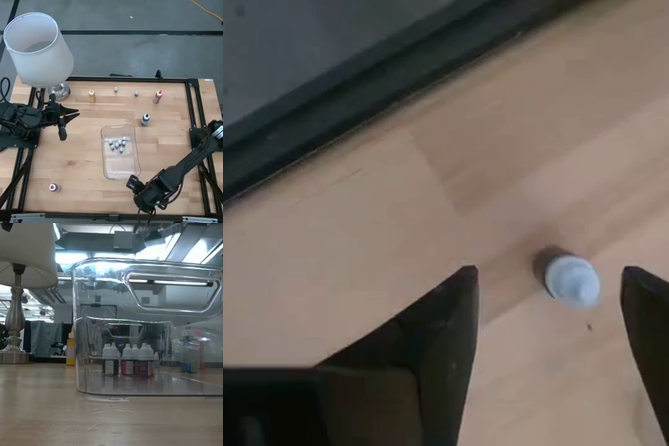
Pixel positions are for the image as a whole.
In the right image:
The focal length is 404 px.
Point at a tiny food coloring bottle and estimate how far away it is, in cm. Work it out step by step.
Pixel: (570, 279)
Edge pixels: (557, 298), (577, 255)
Size in pixels = √((577 - 557)² + (298 - 255)²) = 47 px
Physical size ≈ 1.8 cm
Distance from the camera = focal length × physical size / size in pixels = 404 × 1.8 / 47 = 15.5 cm
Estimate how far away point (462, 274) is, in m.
0.097
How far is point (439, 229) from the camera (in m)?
0.167
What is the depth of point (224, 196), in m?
0.153
